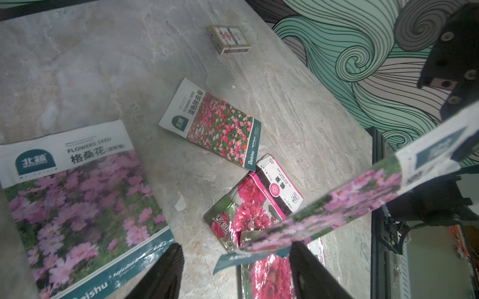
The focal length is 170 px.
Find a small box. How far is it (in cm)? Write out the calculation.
Location: (227, 36)
Edges: (211, 39), (246, 39)
Span in the image = 246 - 211 = 35 px
True span ≈ 8.4 cm
Distance = focal length · true span / span in the image = 170 · 8.4 / 35 = 40.8 cm
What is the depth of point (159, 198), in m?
0.219
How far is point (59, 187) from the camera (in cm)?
18.0
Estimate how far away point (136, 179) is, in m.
0.214
